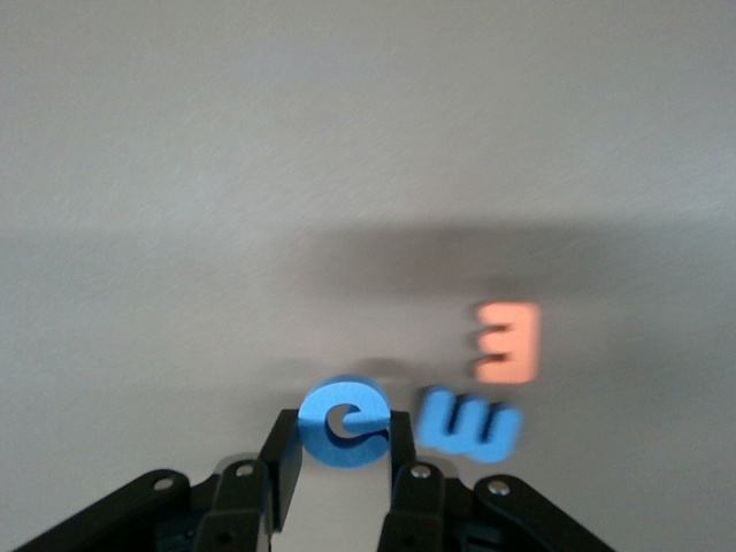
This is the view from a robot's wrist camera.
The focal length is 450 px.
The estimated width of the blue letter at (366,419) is 1.2 in.
